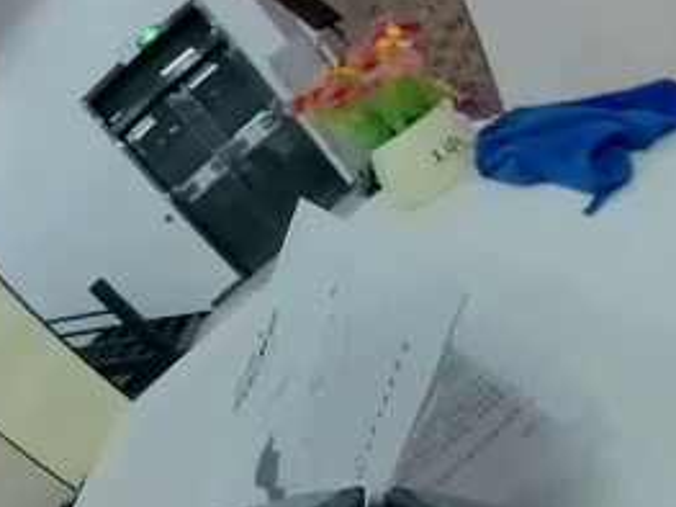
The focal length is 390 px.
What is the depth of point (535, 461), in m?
0.13
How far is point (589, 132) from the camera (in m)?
0.22
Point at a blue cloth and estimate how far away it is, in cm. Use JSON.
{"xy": [577, 142], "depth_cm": 23.2}
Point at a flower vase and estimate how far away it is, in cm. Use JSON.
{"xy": [422, 160], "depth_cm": 38.7}
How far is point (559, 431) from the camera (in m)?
0.13
